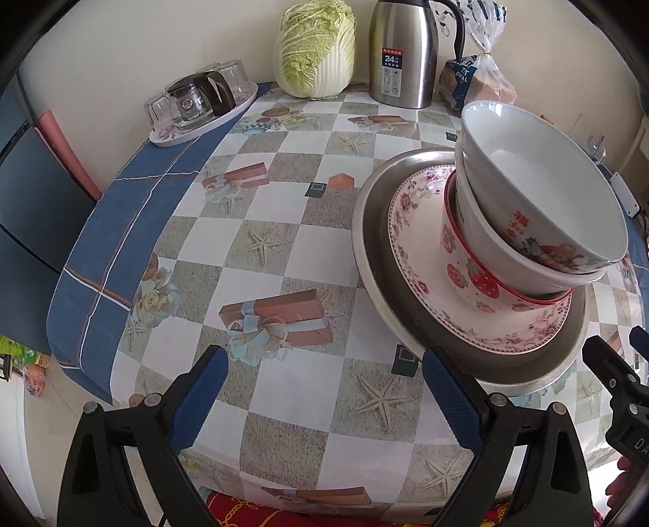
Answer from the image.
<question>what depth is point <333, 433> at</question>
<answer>About 16.3 centimeters.</answer>
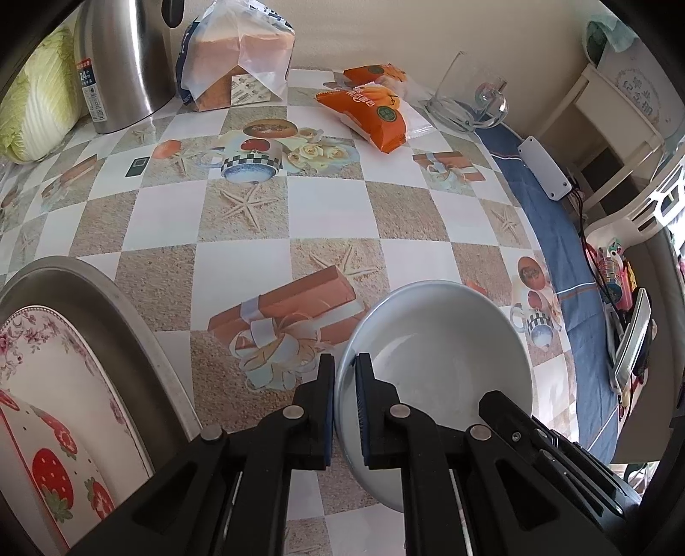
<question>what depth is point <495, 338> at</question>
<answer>About 13.2 centimeters.</answer>
